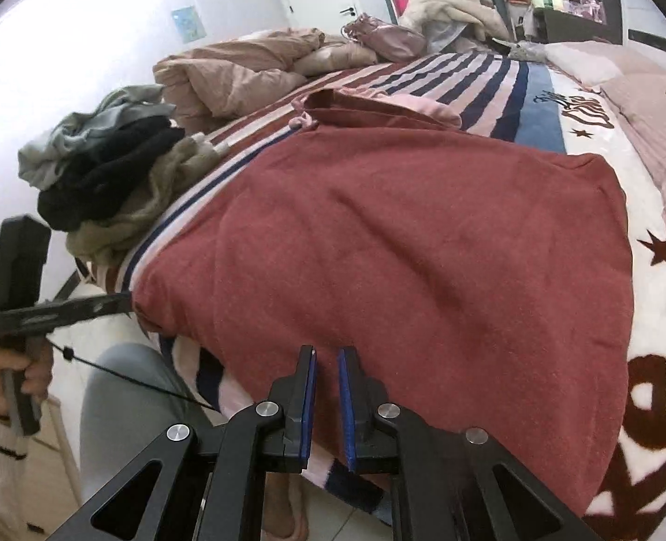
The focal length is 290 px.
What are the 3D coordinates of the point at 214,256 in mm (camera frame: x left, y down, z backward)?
(76, -9, -175)

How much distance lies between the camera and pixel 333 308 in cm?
12.7

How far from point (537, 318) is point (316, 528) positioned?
58.9 cm

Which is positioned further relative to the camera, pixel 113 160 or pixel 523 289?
pixel 113 160

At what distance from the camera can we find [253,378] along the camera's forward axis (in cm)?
13.0

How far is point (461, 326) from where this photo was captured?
0.105 meters

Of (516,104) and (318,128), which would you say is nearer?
(318,128)

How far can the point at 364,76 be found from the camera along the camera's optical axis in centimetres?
72.3

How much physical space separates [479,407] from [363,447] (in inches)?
2.08

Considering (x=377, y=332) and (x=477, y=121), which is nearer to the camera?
(x=377, y=332)

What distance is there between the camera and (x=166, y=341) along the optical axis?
220mm

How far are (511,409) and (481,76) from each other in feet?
2.518

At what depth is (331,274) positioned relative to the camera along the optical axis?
0.137 metres

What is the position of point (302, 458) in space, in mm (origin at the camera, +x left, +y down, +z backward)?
(7, 48, -61)

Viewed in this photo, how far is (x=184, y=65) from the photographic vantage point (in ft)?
1.696

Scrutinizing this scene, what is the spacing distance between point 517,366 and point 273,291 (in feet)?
0.380

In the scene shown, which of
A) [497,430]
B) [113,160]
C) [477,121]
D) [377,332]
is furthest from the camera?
[477,121]

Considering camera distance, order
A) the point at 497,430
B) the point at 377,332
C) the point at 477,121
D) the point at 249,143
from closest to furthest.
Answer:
the point at 497,430 < the point at 377,332 < the point at 477,121 < the point at 249,143

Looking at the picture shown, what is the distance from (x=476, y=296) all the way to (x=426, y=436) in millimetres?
64

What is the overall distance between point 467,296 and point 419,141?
14.6 centimetres

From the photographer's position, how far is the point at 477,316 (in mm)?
103

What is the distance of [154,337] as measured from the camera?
234 millimetres

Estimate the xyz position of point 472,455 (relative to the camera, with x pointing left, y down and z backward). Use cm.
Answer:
(-3.7, 4.7, -5.7)
